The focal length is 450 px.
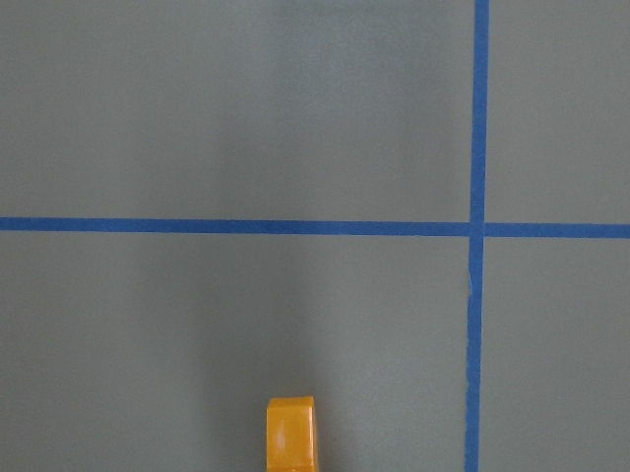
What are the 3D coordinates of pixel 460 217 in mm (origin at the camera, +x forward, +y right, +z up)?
(321, 102, 12)

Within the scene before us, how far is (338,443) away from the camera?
0.329 metres

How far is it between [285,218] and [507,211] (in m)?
0.156

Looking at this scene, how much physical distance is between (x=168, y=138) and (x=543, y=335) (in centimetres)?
30.2

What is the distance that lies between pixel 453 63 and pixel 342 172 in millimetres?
109

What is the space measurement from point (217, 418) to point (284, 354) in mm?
69

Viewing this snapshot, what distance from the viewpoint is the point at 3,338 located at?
13.25 inches

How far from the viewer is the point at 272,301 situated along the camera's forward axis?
0.328 m

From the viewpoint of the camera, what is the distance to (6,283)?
0.336 metres

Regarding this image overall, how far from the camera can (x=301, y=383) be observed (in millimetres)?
329

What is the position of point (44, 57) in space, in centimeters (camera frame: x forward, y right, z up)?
(33.0, -19.8, 12.9)

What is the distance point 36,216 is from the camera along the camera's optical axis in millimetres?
334

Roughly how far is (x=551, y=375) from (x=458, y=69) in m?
0.225

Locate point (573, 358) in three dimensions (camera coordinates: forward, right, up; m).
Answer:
(0.320, 0.181, -0.087)

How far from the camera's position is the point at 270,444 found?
302 mm

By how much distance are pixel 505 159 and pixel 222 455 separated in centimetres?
29.4

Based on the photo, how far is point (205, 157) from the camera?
32.8 centimetres

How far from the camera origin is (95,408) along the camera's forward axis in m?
0.335
